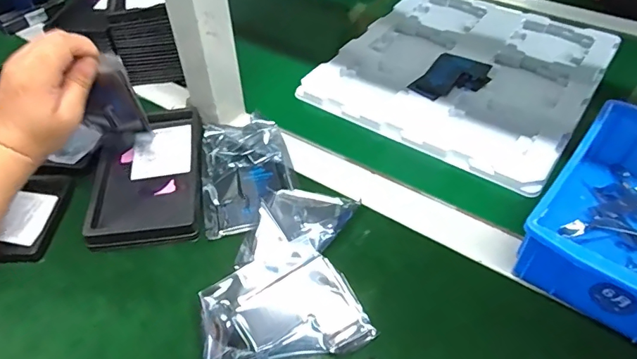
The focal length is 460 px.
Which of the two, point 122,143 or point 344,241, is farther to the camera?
point 122,143

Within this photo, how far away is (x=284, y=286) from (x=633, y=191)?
327mm

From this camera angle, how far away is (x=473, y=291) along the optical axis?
0.364 metres

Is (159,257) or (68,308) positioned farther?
(159,257)

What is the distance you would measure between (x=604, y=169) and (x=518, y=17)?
0.951 ft

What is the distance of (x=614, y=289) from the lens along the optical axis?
31.6cm

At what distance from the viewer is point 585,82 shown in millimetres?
539

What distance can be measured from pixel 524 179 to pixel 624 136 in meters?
0.101

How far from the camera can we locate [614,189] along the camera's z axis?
427 mm

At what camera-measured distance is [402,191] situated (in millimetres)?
441

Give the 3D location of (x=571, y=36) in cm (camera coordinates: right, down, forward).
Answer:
(33.0, -18.6, 61.6)

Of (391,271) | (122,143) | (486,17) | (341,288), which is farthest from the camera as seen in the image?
(486,17)

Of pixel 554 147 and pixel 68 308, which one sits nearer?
pixel 68 308

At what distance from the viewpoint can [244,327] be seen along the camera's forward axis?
1.059 feet

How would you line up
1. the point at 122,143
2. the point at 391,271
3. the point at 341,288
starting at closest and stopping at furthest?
the point at 341,288
the point at 391,271
the point at 122,143

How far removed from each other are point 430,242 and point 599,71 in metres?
0.339

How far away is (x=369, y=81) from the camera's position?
56.2cm

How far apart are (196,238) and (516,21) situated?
0.523 meters

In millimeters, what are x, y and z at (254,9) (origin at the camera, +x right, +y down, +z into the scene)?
(-103, -271, 737)

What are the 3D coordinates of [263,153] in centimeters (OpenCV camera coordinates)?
(-5.7, -2.7, 47.3)

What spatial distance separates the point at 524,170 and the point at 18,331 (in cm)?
44.7

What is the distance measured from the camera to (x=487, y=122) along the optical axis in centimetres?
50.1

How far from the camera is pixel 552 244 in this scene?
31.6 cm
